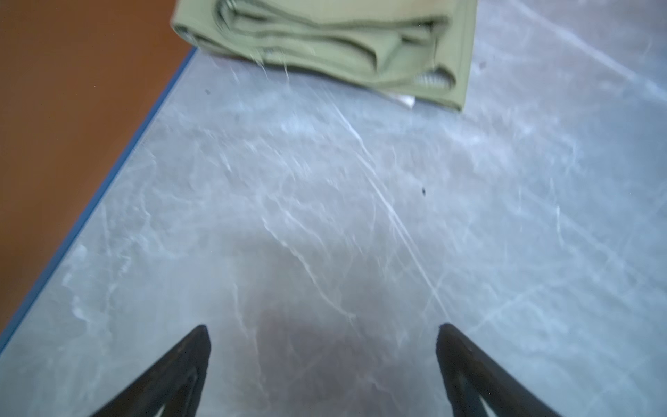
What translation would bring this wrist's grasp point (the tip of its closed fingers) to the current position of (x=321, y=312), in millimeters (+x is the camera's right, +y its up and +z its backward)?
(-2, -8, -41)

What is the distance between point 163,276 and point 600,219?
27.3 cm

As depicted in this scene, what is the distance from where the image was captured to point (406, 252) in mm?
143

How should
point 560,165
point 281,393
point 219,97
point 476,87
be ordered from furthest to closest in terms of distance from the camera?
point 219,97, point 476,87, point 560,165, point 281,393

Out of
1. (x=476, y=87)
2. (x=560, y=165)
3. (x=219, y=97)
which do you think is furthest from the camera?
(x=219, y=97)

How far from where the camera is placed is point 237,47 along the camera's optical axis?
187 mm

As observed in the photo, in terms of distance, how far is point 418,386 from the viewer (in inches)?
4.61

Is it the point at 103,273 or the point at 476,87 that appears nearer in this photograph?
the point at 103,273

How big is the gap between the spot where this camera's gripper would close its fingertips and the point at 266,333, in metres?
0.056

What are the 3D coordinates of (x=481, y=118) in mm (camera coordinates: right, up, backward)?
(117, 60, -174)

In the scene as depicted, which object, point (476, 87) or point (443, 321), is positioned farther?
point (476, 87)

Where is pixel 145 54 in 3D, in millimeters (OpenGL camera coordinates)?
(-170, 132, -220)

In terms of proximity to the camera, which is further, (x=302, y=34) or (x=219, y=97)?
(x=219, y=97)

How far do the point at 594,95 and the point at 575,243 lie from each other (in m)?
0.115

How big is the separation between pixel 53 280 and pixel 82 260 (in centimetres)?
2.2

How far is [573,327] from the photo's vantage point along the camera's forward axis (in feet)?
0.392

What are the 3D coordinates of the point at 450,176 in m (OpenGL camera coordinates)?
(0.085, 0.018, -0.159)

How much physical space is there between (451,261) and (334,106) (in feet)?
0.459

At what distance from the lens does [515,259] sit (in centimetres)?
13.4

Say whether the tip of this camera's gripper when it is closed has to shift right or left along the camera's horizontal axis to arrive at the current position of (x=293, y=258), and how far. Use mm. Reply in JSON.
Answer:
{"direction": "left", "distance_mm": 20}

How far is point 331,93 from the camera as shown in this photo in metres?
0.202

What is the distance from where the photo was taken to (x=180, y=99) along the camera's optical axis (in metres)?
0.222

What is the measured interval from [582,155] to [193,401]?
246 millimetres

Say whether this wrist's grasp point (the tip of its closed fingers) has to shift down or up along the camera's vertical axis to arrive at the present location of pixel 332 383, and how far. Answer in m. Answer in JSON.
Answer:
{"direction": "down", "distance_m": 0.037}

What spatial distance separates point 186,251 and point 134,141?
12.0 cm

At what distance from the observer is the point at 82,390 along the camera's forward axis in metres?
0.134

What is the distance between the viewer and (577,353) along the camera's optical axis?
0.115 m
